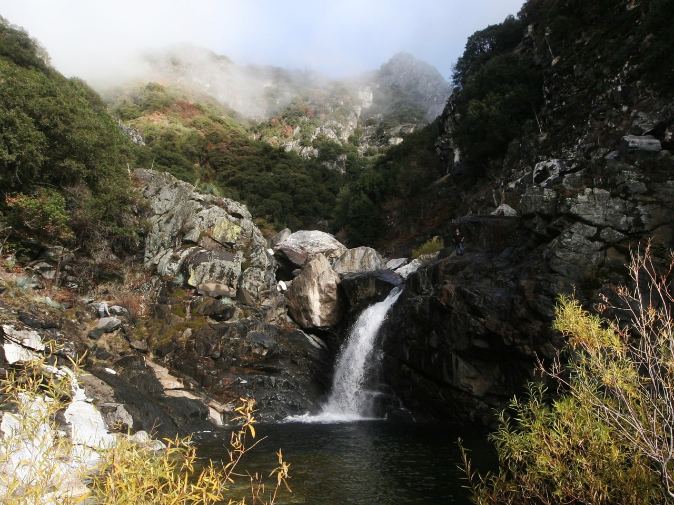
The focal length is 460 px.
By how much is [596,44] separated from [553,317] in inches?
752

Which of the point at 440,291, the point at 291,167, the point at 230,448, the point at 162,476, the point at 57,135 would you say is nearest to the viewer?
the point at 162,476

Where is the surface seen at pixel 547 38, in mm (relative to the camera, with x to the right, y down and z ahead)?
(12436, -12620, 26669)

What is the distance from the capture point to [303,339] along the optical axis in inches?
772

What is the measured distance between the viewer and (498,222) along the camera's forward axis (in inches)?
646

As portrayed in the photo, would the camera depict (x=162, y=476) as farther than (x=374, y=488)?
No

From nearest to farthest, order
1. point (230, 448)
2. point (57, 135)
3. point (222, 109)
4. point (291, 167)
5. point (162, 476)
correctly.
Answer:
1. point (162, 476)
2. point (230, 448)
3. point (57, 135)
4. point (291, 167)
5. point (222, 109)

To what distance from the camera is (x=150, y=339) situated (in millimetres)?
17712

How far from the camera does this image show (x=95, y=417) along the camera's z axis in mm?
10877

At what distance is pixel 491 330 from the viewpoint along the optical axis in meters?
12.4

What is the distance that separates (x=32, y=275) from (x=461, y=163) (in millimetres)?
24404

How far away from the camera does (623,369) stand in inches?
146

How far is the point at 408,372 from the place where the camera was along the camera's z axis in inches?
609

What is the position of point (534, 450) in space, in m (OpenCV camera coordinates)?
(1.94, 1.93, 4.44)

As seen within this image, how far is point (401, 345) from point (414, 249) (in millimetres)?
13939

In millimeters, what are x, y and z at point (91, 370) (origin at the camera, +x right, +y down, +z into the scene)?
(-7161, 3461, 13858)

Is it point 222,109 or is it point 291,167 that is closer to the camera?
point 291,167

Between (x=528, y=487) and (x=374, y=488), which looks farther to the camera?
(x=374, y=488)

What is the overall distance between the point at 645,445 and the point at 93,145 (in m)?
20.6

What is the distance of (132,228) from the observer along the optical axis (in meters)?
21.4

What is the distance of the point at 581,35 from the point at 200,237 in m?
22.8

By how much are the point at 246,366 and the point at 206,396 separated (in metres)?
2.09

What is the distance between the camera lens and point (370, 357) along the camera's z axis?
17.4 meters
